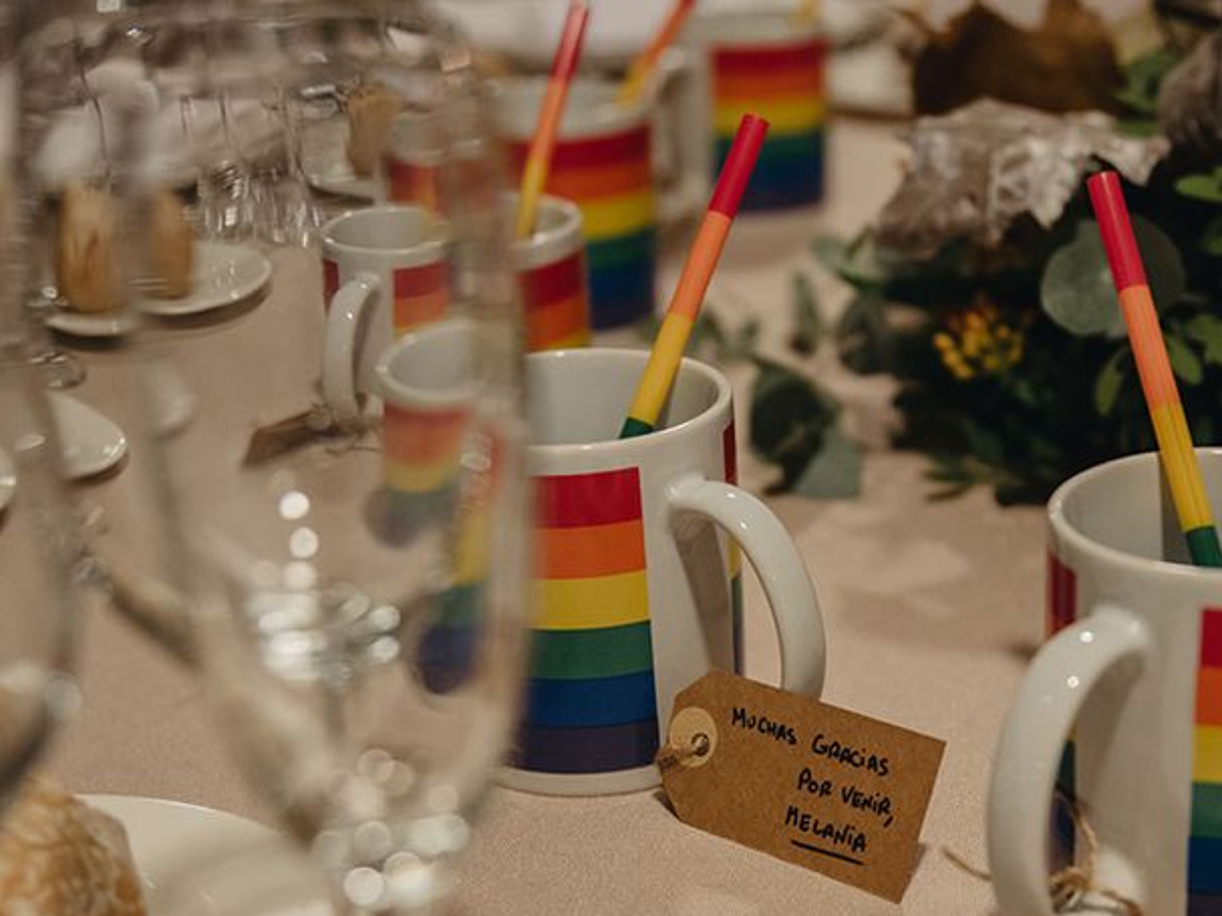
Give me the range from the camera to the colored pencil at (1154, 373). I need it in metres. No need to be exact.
0.65 m
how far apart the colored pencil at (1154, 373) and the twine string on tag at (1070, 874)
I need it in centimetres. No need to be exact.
11 cm
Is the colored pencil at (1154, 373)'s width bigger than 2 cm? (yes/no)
no
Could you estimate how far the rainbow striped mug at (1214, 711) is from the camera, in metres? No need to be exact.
0.60 m
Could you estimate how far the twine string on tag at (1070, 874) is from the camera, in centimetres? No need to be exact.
61 cm
